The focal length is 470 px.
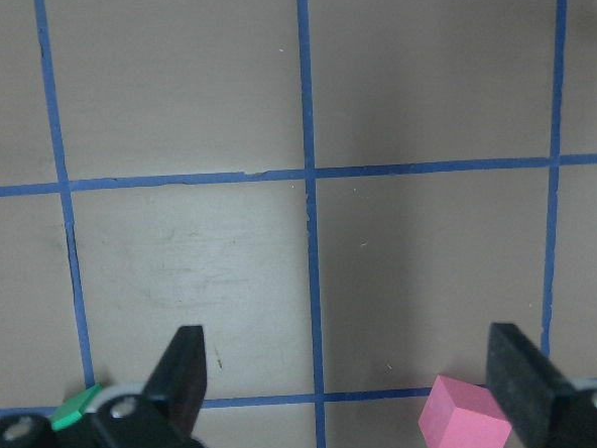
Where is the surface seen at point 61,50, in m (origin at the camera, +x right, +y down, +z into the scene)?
(-0.219, -0.159, 0.438)

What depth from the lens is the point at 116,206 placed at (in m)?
0.464

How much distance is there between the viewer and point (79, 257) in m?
0.475

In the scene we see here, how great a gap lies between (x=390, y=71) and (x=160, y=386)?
0.392 meters

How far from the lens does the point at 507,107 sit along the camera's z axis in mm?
444

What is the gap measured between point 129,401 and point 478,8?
45.0 centimetres

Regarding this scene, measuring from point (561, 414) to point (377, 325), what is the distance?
1.274 feet

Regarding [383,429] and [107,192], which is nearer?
[107,192]

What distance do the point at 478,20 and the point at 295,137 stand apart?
0.657 ft

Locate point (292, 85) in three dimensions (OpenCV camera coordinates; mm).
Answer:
(-5, -130, 442)

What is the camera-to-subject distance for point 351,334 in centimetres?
48.7

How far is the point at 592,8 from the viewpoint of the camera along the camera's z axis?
427 mm

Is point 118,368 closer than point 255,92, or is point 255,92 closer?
point 255,92

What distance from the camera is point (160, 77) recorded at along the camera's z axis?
44.1 cm

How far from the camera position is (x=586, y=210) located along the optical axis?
0.461m

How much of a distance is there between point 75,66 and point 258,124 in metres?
0.177

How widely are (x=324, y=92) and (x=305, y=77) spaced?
2.3 centimetres

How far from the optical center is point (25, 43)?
0.437m

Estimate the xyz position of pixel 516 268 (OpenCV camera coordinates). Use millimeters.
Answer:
(222, 46, 473)

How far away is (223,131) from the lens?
450 millimetres

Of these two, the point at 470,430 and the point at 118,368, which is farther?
the point at 118,368
